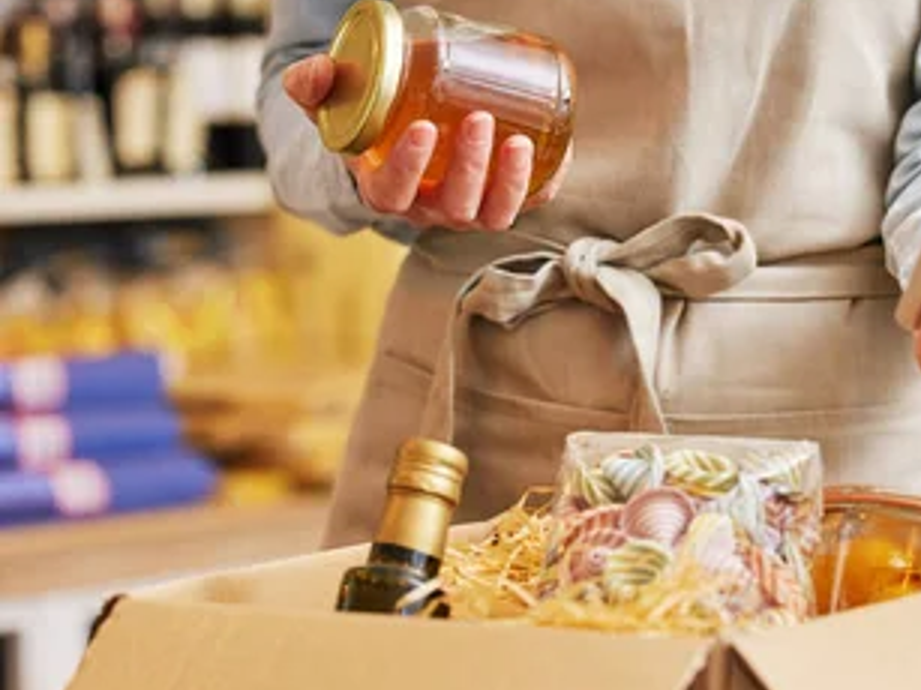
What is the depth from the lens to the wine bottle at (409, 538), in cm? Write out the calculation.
Edge pixels: (415, 440), (391, 615)
Actual span parallel to the image plane ≈ 6.2 cm
Apparent span = √((415 − 391)² + (615 − 440)²) = 177 px
Focal length ≈ 2560 px
Depth = focal length × actual span / apparent span = 2560 × 6.2 / 177 = 89.7 cm
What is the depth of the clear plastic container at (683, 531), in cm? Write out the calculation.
Edge pixels: (547, 535), (819, 535)
Actual span parallel to the image plane ≈ 9.6 cm
Apparent span = 819 − 547 = 272 px
Depth = focal length × actual span / apparent span = 2560 × 9.6 / 272 = 90.4 cm
